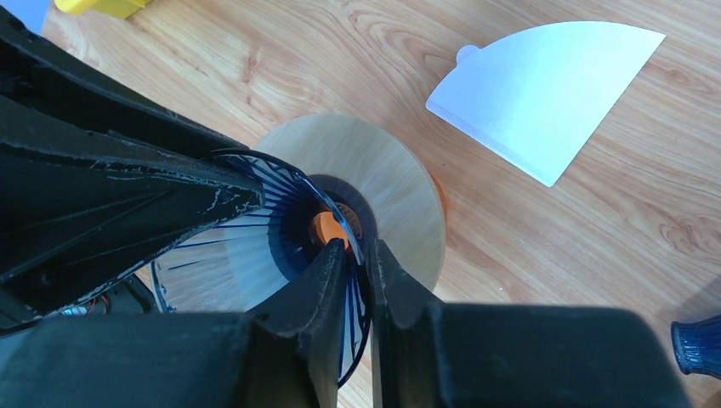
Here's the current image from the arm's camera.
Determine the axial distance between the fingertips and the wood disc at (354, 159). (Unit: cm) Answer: Roughly 4.2 cm.
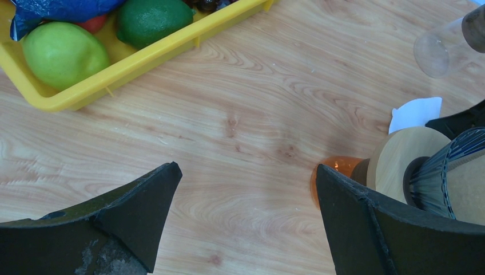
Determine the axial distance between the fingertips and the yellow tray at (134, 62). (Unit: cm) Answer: Roughly 14.1 cm.
